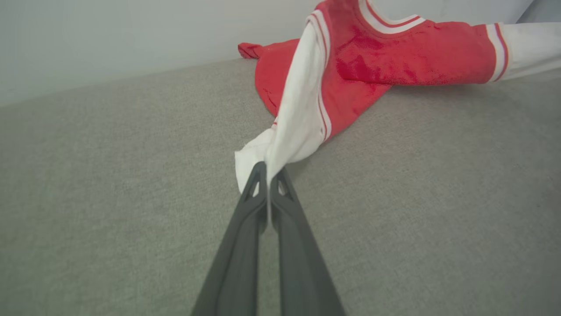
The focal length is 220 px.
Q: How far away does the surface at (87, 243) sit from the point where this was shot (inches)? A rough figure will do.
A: 6 in
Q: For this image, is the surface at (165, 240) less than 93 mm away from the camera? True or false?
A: false
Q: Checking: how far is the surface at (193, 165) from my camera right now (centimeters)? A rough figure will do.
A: 20 cm
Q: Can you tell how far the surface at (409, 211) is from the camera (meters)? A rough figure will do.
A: 0.18 m
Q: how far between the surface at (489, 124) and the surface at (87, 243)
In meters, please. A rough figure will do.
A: 0.44 m
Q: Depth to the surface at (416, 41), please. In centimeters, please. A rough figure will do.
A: 25 cm
